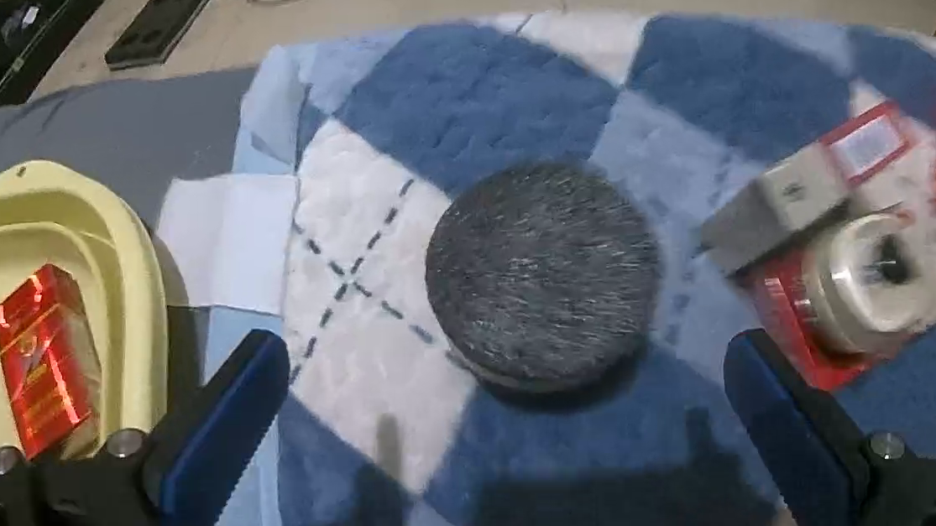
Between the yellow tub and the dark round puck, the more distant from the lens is the yellow tub.
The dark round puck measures seven centimetres across.
